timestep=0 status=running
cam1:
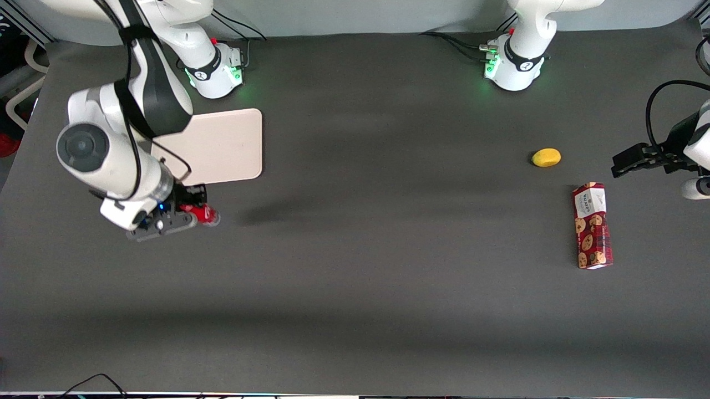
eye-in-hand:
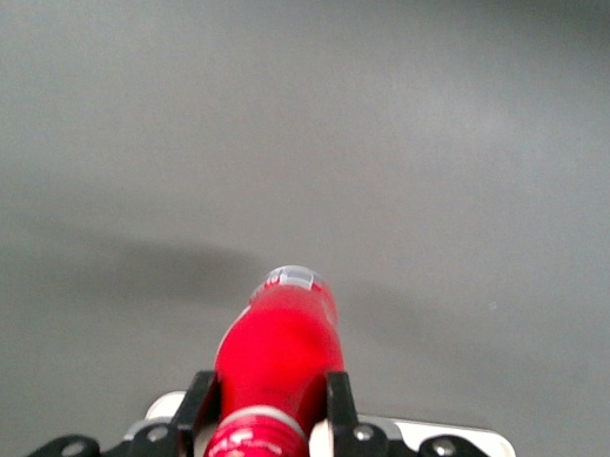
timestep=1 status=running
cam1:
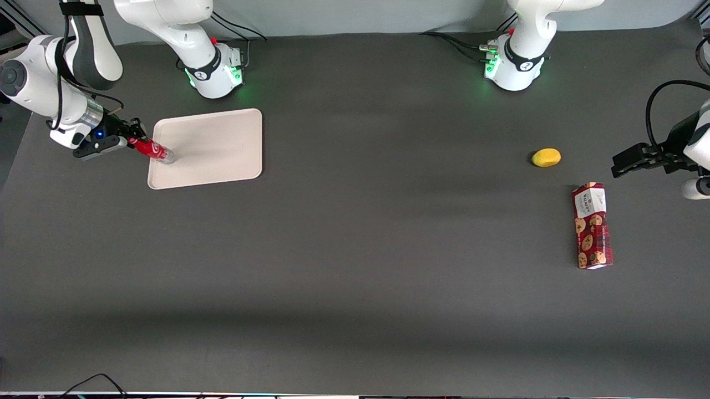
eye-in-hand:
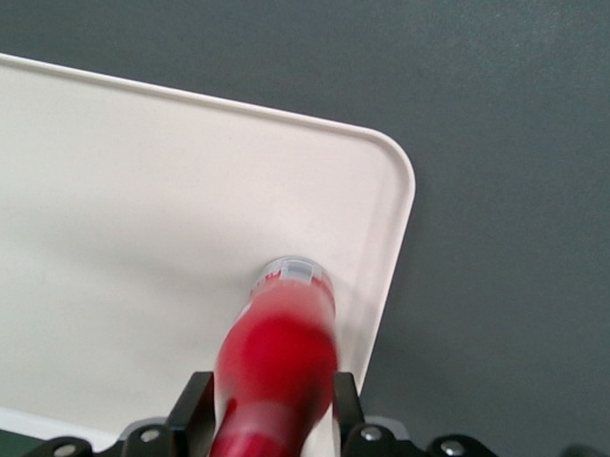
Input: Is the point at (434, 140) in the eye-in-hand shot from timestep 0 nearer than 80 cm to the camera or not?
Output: Yep
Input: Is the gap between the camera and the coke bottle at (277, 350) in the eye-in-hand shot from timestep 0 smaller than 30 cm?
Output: Yep
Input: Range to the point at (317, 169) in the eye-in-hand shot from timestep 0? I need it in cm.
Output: 39.0 cm
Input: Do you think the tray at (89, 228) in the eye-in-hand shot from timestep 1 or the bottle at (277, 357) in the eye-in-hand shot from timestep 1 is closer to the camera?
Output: The bottle
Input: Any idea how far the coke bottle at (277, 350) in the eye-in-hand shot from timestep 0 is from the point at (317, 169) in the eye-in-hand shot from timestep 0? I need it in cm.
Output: 26.3 cm
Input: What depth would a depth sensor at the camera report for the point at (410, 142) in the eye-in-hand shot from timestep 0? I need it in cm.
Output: 39.3 cm
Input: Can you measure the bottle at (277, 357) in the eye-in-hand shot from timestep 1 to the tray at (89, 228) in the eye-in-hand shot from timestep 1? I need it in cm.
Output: 19.3 cm
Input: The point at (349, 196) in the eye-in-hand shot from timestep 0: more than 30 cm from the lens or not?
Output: Yep
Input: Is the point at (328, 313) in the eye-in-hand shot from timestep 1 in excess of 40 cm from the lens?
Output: Nope
